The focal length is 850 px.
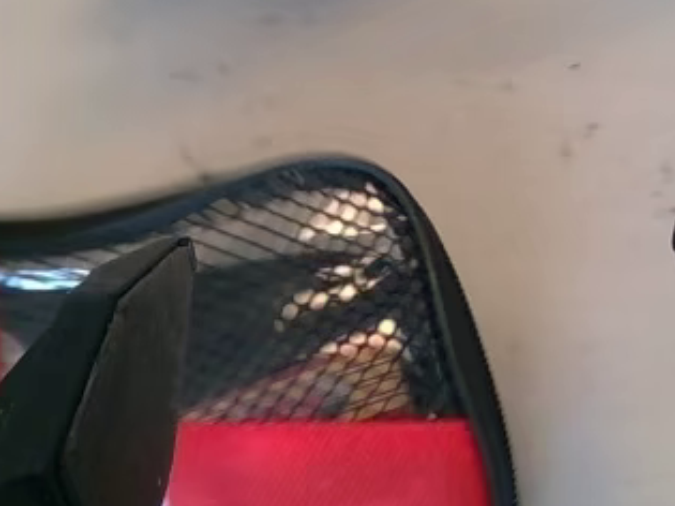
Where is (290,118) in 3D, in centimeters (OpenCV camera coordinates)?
(-1.5, -4.4, 27.7)

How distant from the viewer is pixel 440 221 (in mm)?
247

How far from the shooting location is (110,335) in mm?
94

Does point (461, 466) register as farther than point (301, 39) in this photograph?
No

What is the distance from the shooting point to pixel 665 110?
0.834ft

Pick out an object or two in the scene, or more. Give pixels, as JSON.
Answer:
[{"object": "black mesh pocket", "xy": [313, 286]}]

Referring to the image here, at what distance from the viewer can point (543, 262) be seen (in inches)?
9.19

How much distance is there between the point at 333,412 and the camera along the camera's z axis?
213 mm

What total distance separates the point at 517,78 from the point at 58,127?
155 millimetres

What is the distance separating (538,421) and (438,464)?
0.099 feet

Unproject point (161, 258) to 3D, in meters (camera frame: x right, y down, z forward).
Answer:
(-0.023, 0.001, 0.115)

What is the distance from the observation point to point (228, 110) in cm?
28.4

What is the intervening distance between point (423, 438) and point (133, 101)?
0.528ft

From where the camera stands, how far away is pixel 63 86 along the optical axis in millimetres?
304

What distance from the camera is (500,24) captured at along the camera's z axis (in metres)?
0.285

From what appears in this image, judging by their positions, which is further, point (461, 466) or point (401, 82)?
point (401, 82)

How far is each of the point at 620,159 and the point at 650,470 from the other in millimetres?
93

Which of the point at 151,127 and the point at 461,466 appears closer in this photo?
the point at 461,466
